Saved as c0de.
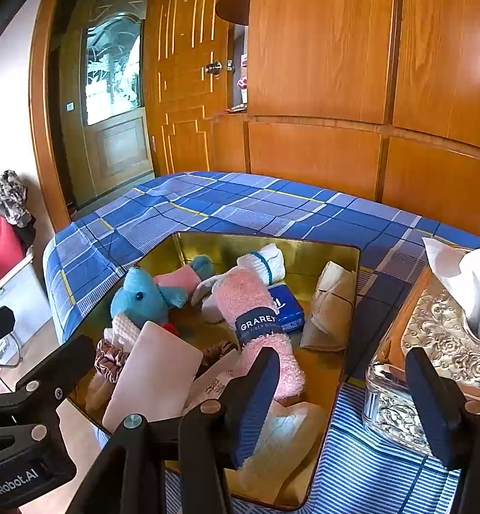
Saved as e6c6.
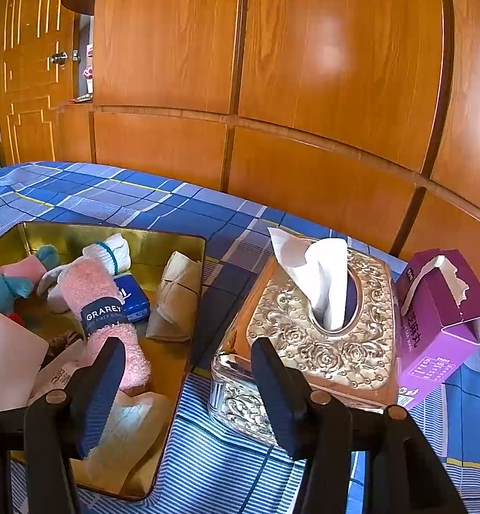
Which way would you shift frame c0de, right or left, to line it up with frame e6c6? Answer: Left.
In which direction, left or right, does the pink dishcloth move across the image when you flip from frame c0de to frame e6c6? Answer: Left.
